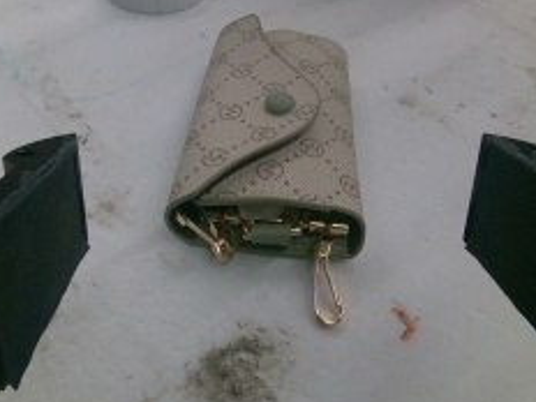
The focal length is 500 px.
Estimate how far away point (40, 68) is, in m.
0.24
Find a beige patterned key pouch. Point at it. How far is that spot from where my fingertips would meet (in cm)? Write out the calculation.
Where the fingertips would meet: pixel (274, 190), depth: about 11.4 cm
Beige patterned key pouch: pixel (266, 185), depth: about 15.9 cm
Ahead = object depth - fingertip depth = 15.9 - 11.4 = 4.5 cm
Right of the fingertips: about 0.2 cm
Down from the fingertips: about 0.2 cm
Total distance = sqrt(ahead^2 + right^2 + down^2) = sqrt(4.5^2 + 0.2^2 + 0.2^2) = 4.5 cm
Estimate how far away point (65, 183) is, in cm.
9.5
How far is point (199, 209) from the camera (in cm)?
16.8
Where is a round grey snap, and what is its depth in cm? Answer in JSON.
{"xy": [280, 102], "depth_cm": 17.8}
